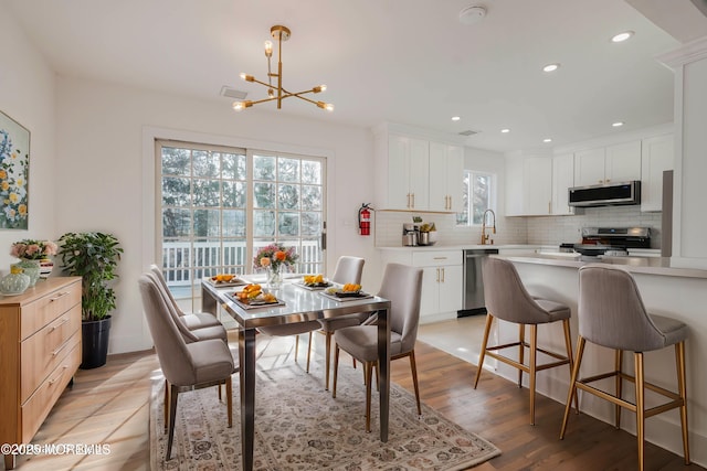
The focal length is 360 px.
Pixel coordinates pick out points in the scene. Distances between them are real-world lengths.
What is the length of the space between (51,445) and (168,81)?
2.96 m

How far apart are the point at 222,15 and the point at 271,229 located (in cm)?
243

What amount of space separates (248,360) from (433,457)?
113cm

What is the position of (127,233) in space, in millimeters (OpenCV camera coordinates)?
(-2235, -22, 3531)

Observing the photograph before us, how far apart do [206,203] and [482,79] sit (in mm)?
3104

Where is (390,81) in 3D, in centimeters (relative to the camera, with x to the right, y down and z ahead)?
(35, -145, 334)

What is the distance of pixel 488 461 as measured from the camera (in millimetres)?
1899

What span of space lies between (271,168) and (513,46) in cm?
282

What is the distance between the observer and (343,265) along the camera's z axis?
136 inches

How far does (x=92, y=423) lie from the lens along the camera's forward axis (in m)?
2.25

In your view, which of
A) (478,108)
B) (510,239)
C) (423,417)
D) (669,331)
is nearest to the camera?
(669,331)

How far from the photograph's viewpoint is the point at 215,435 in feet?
6.93

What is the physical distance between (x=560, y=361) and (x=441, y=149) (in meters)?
3.43

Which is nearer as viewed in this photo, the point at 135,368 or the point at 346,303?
the point at 346,303

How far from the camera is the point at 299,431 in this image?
7.11ft

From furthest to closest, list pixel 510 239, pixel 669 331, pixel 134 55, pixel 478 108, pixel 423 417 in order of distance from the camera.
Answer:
pixel 510 239, pixel 478 108, pixel 134 55, pixel 423 417, pixel 669 331

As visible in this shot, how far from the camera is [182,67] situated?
3.07 meters

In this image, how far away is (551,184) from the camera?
591cm

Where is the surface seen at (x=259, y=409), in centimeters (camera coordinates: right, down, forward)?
(-64, 118, 242)

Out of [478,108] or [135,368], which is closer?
[135,368]

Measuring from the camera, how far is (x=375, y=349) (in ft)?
7.10

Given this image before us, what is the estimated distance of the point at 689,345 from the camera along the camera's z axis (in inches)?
77.4
